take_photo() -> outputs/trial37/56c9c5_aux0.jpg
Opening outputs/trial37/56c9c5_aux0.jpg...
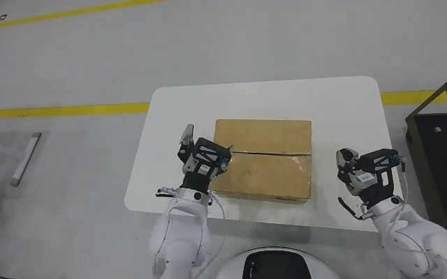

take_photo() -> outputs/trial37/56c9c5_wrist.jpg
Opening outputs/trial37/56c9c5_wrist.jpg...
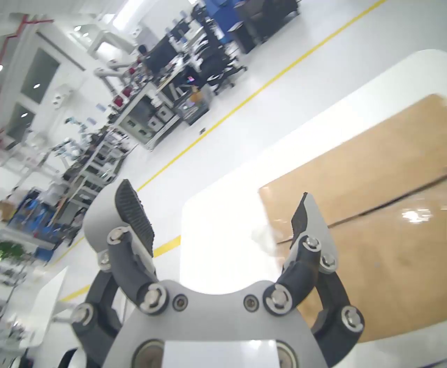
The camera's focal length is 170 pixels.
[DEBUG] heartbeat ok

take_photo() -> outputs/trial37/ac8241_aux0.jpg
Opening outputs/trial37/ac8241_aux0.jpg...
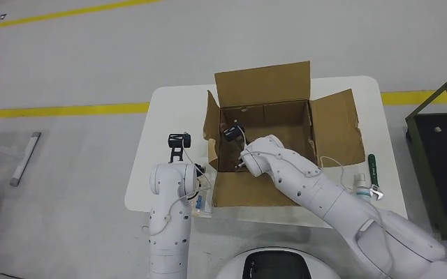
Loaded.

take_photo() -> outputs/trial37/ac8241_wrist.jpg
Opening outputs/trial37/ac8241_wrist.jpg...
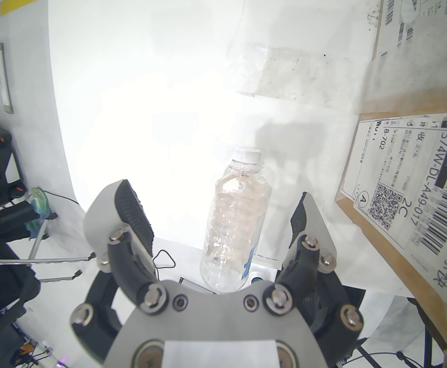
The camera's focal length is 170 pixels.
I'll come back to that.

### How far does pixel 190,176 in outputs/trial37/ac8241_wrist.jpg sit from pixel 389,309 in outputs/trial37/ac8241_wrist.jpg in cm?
154 cm

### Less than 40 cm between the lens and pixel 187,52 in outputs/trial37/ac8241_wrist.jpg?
Yes

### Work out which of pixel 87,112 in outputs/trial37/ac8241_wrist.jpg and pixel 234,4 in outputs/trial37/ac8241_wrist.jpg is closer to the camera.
Pixel 234,4 in outputs/trial37/ac8241_wrist.jpg

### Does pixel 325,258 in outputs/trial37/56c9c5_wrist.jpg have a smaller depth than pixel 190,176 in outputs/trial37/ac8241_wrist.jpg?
Yes

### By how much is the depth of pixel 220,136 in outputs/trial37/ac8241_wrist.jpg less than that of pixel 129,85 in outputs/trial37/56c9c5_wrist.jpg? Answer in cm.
324 cm

